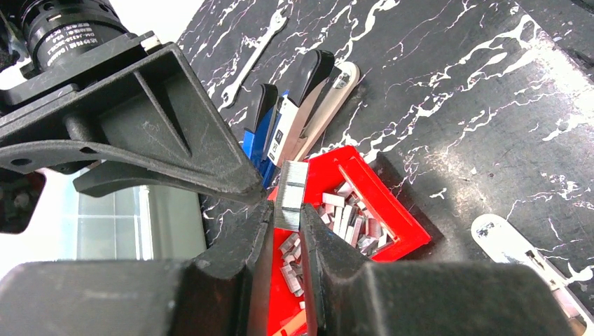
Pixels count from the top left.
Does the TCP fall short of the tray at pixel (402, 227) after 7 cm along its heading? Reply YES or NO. NO
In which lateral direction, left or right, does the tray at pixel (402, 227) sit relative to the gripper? right
